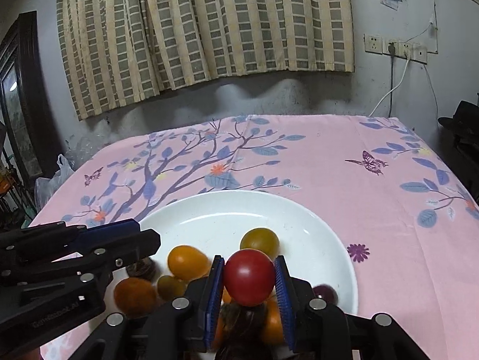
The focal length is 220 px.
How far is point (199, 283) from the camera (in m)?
0.095
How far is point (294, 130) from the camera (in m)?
0.458
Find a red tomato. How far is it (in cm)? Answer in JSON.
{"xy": [249, 277], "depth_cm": 10.6}
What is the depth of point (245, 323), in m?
0.125
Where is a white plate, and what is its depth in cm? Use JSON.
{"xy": [213, 213], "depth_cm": 27.1}
